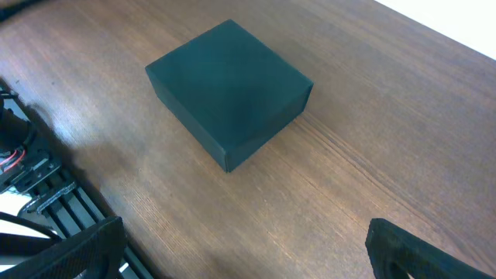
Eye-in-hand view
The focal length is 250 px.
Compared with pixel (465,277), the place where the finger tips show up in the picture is higher.
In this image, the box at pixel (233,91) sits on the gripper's left.
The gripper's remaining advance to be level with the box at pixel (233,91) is 31 centimetres.
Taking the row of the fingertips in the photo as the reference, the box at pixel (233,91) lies above it.
